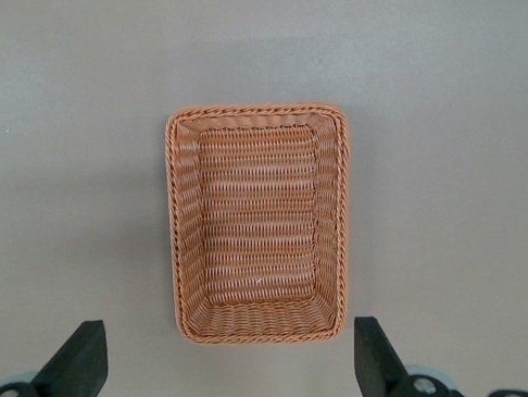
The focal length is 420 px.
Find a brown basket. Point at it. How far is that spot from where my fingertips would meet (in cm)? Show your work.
Where the fingertips would meet: pixel (231, 325), depth ≈ 16.4 cm
Brown basket: pixel (258, 173), depth ≈ 61.6 cm
Ahead = object depth − fingertip depth = 61.6 − 16.4 = 45.2 cm
Right of the fingertips ≈ 0.9 cm
Down from the fingertips ≈ -5.8 cm
Straight-line distance = √(ahead² + right² + down²) = √(45.2² + 0.9² + (-5.8)²) = 45.6 cm
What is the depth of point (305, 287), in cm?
64.4
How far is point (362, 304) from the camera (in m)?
0.647
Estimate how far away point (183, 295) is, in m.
0.596
